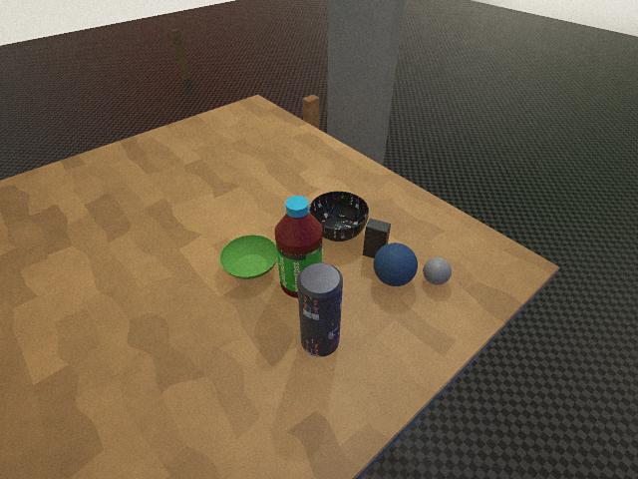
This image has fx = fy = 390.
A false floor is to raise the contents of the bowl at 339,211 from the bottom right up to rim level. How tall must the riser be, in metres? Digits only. 0.042
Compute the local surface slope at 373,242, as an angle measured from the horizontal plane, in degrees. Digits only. 90
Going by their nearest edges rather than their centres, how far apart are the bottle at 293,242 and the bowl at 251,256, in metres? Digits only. 0.009
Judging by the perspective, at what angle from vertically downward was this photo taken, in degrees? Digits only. 46
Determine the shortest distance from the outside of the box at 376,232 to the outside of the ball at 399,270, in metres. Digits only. 0.006
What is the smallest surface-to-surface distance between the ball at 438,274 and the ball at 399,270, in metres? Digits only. 0.012
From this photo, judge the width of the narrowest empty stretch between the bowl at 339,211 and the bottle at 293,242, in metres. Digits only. 0.048
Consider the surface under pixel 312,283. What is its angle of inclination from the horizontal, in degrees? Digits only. 0
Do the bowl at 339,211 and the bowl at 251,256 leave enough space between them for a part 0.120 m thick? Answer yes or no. no
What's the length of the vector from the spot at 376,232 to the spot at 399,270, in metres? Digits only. 0.078
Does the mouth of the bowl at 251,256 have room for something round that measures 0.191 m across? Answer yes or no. no
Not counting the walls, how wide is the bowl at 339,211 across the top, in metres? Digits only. 0.099
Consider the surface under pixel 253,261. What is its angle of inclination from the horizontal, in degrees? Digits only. 0
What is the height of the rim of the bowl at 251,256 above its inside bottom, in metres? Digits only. 0.026
